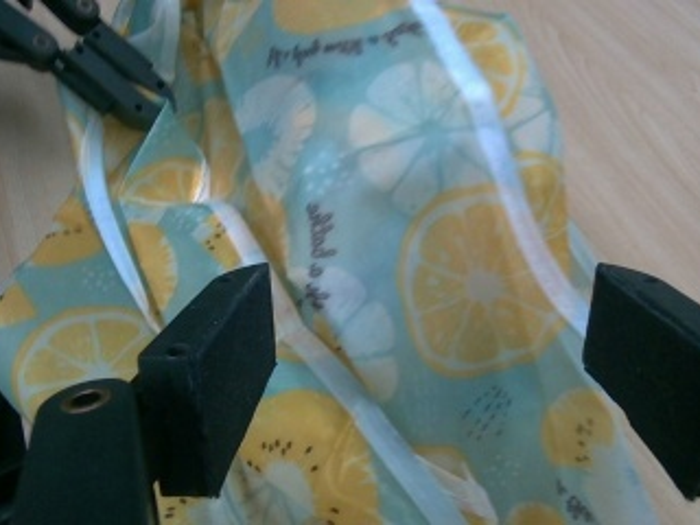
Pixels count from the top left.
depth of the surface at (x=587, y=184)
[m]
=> The camera is 0.255 m from the surface at (x=587, y=184).
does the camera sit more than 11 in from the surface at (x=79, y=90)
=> no
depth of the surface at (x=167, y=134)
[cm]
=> Looks like 20.1 cm.
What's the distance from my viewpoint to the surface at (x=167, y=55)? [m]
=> Its depth is about 0.210 m.
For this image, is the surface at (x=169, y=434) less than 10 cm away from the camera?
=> yes
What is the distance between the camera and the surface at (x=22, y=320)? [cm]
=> I'd estimate 16.5 cm.
